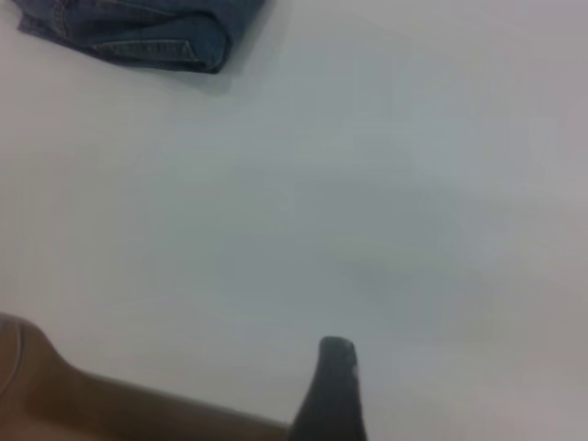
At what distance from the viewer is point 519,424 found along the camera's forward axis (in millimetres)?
390

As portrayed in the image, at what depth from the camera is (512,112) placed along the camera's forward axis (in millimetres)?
507

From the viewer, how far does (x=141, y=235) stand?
0.472 m

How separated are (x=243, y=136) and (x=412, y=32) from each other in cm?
20.1

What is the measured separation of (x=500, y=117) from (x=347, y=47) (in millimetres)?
161

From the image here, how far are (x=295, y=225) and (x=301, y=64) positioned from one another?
0.581 feet

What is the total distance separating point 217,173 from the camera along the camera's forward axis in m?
0.497

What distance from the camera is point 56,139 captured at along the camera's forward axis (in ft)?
1.714

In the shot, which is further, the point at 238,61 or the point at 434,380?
the point at 238,61

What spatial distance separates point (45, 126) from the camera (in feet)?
1.738

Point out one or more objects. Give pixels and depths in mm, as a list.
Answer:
- pants (139, 31): 531 mm

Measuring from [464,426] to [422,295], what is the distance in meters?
0.098

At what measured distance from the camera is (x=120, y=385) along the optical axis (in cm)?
41.6

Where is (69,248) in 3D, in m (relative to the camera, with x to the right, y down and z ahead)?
(-0.183, 0.019, 0.470)

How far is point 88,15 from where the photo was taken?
21.38 inches

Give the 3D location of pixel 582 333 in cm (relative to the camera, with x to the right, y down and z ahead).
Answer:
(21.5, 7.9, 41.5)
